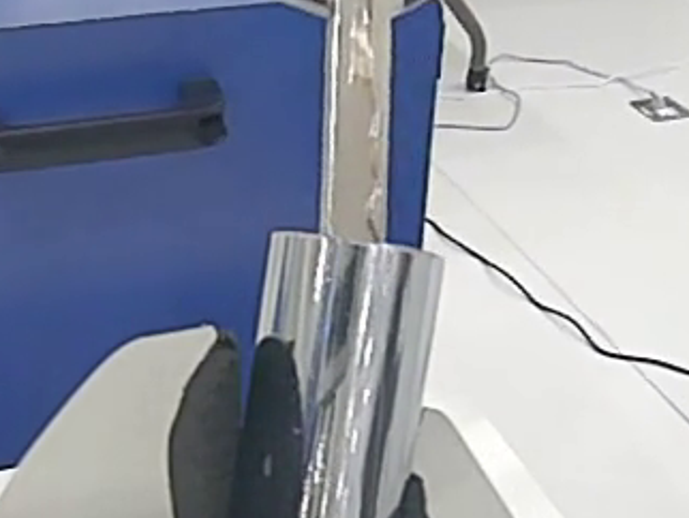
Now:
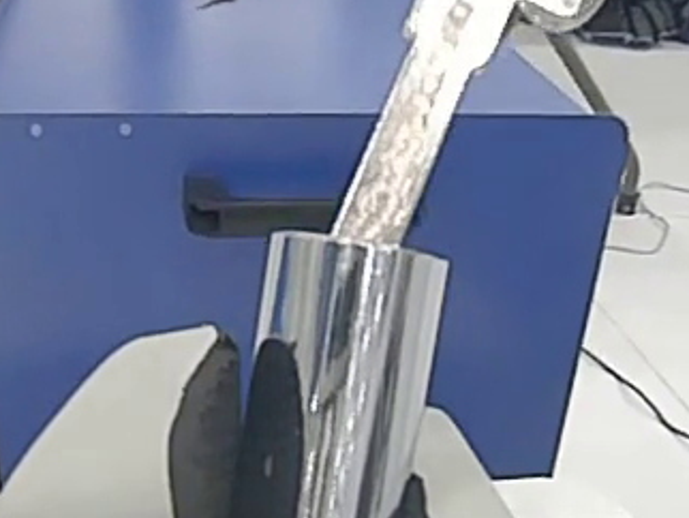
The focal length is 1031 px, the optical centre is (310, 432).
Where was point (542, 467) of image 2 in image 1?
hidden
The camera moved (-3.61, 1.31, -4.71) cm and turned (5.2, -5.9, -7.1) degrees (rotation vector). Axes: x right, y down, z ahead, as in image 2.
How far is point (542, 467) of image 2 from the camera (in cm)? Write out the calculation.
Match in image 1: hidden, so can't triangulate
Depth ≈ 73.2 cm
